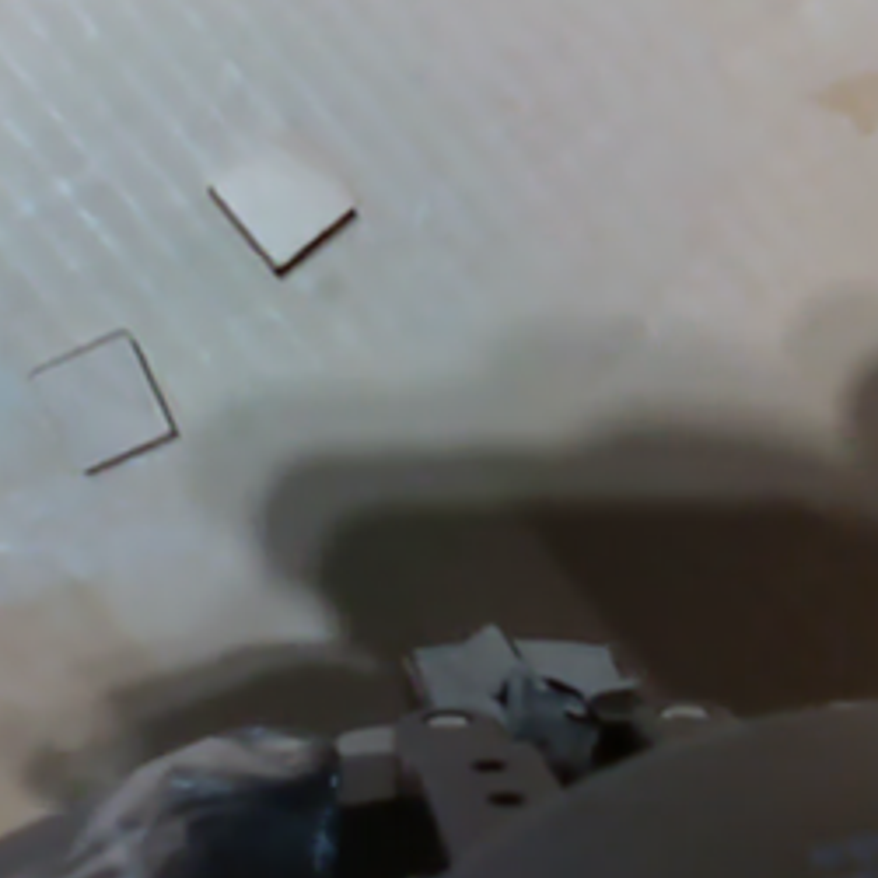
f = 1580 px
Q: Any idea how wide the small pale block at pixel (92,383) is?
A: 2.0 centimetres.
